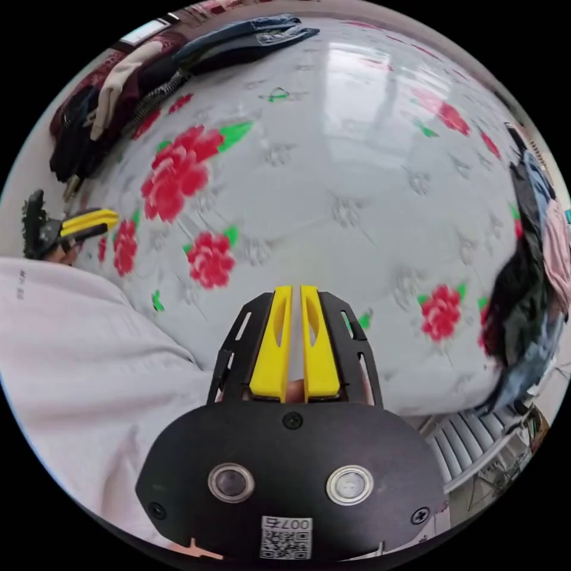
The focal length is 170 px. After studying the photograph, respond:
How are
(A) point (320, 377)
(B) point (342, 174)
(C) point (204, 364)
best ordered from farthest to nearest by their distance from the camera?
(C) point (204, 364)
(B) point (342, 174)
(A) point (320, 377)

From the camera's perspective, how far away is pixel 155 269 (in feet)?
0.77

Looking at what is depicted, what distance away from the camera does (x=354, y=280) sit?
181 millimetres

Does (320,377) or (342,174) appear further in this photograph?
(342,174)

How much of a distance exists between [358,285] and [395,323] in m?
0.07

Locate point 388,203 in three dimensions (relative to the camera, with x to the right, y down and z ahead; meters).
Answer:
(0.123, -0.103, 0.160)

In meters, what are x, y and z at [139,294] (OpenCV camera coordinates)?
(-0.279, 0.006, 0.250)

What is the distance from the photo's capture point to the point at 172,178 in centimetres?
21.4

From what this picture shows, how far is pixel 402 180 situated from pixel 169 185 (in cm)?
35.8

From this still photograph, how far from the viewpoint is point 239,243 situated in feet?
0.66

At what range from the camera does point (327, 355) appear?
0.07 m

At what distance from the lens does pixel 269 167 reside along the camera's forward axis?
0.593 feet

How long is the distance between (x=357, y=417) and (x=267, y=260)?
0.18 meters

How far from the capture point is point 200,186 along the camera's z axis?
20.4 centimetres

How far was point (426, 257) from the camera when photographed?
6.25 inches

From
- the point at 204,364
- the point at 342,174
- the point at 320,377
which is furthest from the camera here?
the point at 204,364

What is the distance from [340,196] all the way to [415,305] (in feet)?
0.53

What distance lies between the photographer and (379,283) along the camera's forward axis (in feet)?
0.58

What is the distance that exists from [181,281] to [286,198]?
0.622 feet

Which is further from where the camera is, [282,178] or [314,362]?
[282,178]

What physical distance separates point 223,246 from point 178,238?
0.09 m

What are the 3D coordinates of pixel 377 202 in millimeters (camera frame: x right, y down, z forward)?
(110, -103, 162)

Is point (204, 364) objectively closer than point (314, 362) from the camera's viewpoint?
No
